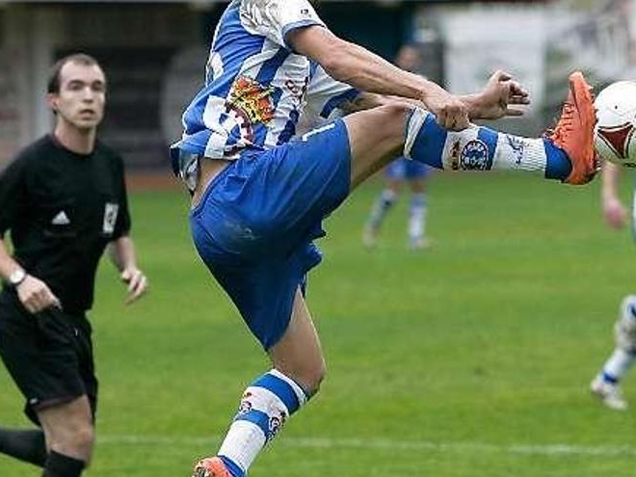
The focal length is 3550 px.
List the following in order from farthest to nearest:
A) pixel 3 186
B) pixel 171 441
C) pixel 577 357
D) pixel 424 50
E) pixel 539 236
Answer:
pixel 424 50 → pixel 539 236 → pixel 577 357 → pixel 171 441 → pixel 3 186

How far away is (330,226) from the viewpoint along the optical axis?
48.9m

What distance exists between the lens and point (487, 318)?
3132 centimetres

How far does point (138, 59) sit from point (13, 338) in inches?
2114

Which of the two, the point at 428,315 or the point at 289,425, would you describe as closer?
the point at 289,425

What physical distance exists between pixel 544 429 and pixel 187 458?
2.67 meters

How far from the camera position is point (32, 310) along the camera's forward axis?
15.8m

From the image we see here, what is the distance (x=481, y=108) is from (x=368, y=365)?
1328cm

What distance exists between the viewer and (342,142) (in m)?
13.3

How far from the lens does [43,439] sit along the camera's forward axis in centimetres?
1698

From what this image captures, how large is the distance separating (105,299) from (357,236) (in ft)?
39.3

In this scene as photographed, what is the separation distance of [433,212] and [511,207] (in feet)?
6.76

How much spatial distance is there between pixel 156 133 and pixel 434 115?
188 feet

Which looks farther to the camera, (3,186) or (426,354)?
(426,354)

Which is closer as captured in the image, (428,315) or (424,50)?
(428,315)

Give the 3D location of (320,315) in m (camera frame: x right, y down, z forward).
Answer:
(0.02, 0.69, 31.94)

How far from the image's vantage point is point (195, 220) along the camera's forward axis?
13875 mm

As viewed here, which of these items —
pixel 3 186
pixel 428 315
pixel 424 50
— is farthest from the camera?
pixel 424 50

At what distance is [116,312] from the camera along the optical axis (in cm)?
3278

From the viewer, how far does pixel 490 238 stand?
45.6 m

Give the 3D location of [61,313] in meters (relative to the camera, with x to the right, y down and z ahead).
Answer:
(-1.19, 0.35, 16.42)

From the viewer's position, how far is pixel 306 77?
46.1ft

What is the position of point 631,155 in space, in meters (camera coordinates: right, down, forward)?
(1.20, -0.32, 13.54)
